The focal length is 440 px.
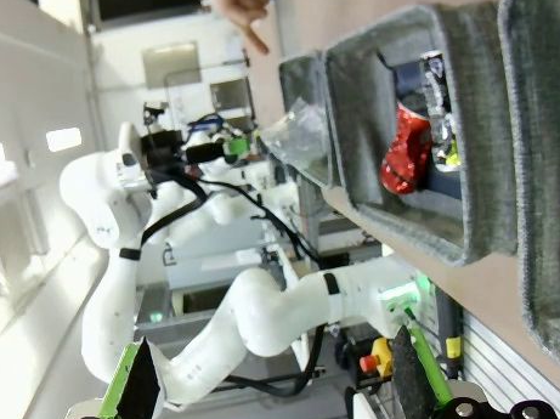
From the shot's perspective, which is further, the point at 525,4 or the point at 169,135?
the point at 169,135

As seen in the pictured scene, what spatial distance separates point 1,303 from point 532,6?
2817 millimetres

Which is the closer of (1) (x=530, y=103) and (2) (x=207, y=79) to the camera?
(1) (x=530, y=103)

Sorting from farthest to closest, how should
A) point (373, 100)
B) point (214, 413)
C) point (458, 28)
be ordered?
point (214, 413) > point (373, 100) > point (458, 28)

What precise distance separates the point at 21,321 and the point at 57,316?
23.29 inches

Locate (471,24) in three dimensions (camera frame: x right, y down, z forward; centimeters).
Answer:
(14.8, -14.1, 29.8)

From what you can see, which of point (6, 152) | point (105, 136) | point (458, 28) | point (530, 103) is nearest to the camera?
point (530, 103)

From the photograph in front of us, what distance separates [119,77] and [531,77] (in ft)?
18.40

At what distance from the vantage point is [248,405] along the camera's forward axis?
378.7cm

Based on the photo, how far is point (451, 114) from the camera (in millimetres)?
383

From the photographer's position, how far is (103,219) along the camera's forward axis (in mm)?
750

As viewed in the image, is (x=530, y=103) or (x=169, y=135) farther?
(x=169, y=135)

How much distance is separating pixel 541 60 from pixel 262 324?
0.69 m

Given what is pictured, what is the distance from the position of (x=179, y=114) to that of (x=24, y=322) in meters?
3.38

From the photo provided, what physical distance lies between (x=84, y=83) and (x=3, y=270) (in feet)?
10.37

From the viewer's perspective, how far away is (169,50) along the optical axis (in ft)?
17.06

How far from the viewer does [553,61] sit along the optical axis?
0.23m

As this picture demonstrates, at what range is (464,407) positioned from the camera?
0.10 meters

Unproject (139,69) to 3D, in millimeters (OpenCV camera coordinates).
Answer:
(-1731, -1760, 5178)

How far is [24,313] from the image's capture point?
253.3 cm

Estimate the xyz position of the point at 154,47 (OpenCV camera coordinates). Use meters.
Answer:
(-1.537, -2.041, 5.180)

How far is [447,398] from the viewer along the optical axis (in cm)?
10.0

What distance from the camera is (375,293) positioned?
913mm
